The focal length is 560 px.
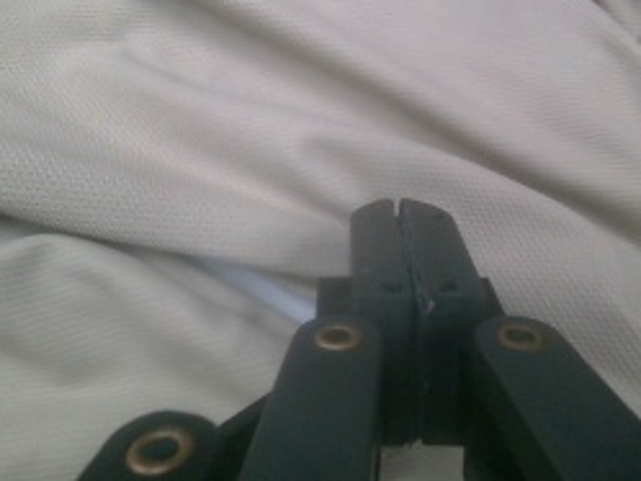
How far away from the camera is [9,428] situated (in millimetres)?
86

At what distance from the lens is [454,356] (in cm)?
7.7

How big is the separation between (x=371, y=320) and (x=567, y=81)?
0.088 meters

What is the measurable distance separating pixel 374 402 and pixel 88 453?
0.050 meters

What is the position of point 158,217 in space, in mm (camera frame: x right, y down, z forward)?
(-29, -4, 100)

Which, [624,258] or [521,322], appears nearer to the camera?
[521,322]

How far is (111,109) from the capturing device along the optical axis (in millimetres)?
112

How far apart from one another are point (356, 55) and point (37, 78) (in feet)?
0.215

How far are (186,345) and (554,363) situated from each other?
0.057 m

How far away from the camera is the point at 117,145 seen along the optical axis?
107mm

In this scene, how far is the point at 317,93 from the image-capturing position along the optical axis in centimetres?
12.6

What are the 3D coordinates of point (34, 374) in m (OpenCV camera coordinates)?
(-0.045, 0.021, 0.091)

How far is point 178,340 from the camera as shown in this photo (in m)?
0.094

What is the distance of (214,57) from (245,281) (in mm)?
55

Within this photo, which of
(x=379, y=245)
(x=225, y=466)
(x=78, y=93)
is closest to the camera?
(x=225, y=466)

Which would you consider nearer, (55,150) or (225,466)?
(225,466)

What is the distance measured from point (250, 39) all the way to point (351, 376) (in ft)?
0.291

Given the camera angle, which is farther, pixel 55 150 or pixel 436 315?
pixel 55 150

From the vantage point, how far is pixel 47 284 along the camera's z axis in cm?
9.4

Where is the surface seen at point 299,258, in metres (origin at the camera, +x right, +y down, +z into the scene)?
(-0.004, 0.003, 0.101)

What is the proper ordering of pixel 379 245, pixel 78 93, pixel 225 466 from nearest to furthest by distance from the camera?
pixel 225 466 < pixel 379 245 < pixel 78 93

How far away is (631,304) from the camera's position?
10.0 cm

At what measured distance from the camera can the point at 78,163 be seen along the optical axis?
4.00 inches
